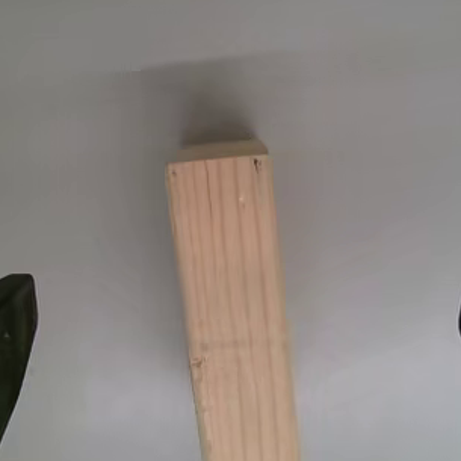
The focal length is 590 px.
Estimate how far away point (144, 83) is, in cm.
25.6
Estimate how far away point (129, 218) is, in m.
0.268
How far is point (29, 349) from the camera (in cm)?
10.5
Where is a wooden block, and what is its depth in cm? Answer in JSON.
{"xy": [221, 183], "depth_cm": 20.2}
